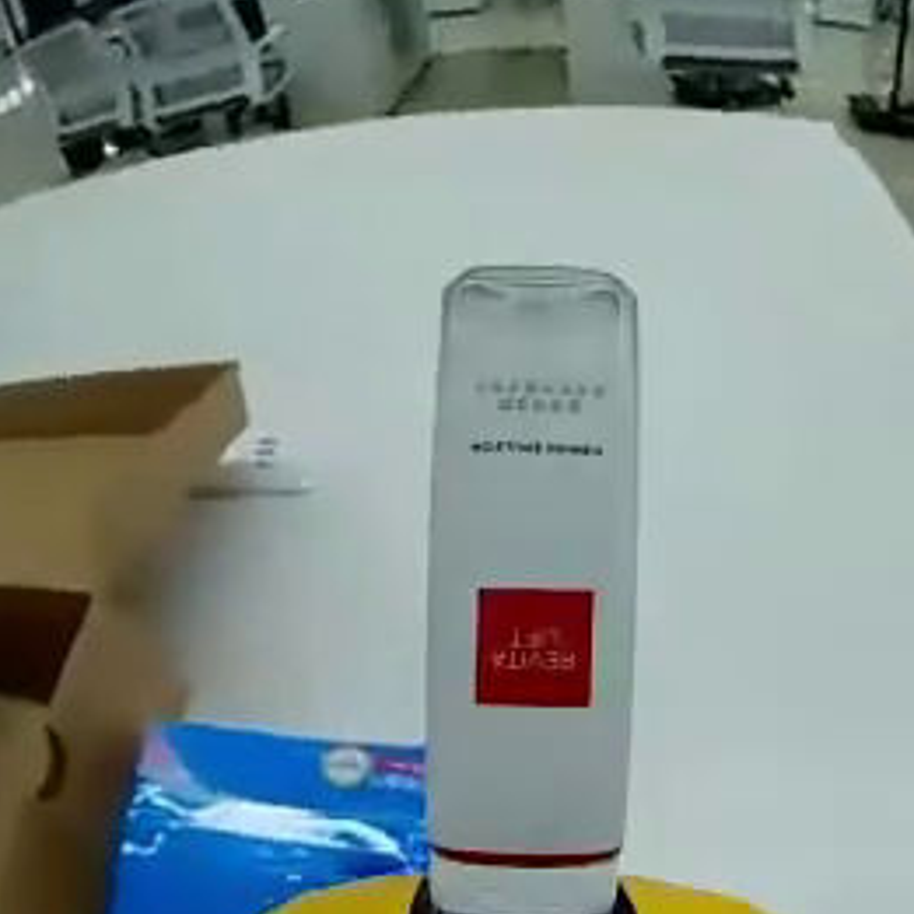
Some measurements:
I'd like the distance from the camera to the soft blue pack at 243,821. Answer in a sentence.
The depth at the soft blue pack at 243,821 is 228 mm.
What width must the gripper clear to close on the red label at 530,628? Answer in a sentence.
The true width of the red label at 530,628 is 14 mm.
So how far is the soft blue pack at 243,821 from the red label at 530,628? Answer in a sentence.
The straight-line distance between the soft blue pack at 243,821 and the red label at 530,628 is 181 mm.
